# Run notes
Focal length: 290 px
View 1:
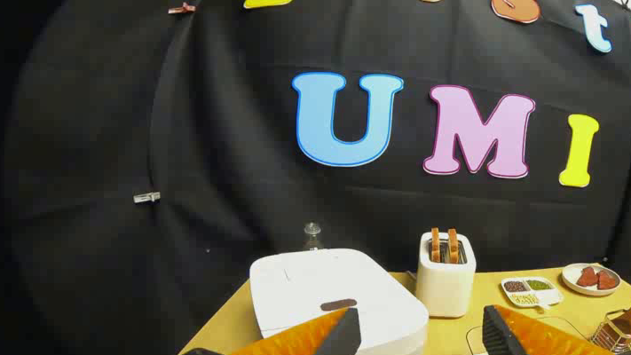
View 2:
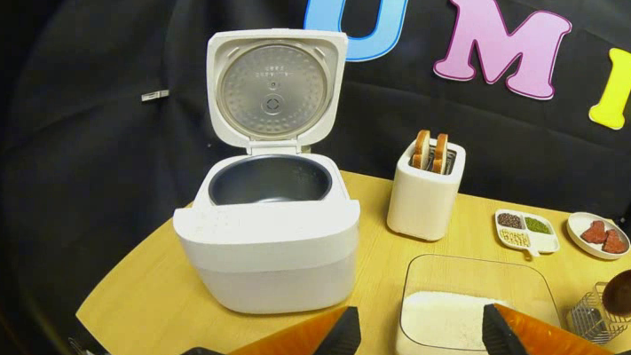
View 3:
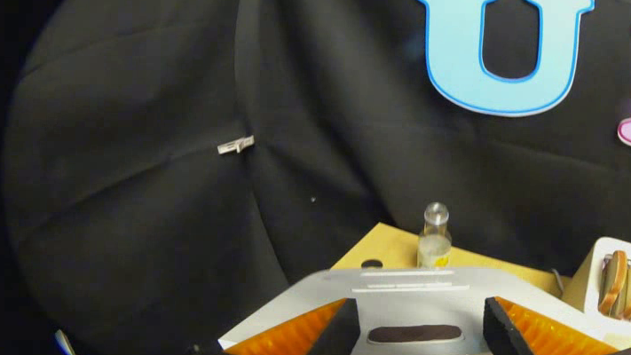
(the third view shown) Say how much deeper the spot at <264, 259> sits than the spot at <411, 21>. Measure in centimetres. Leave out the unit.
44.7
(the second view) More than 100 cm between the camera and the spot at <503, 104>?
No
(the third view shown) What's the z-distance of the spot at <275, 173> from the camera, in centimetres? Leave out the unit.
80.8
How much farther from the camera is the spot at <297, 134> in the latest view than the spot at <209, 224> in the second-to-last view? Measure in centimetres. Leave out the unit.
41.6
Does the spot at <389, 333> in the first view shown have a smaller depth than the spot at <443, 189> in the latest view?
Yes
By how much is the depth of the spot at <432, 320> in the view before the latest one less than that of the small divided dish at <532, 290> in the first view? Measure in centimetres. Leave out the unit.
18.9
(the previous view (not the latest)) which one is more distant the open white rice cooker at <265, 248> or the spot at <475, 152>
spot at <475, 152>
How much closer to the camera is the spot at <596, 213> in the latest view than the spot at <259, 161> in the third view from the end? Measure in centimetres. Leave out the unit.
53.0
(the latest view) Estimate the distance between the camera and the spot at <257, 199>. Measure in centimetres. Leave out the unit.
84.8
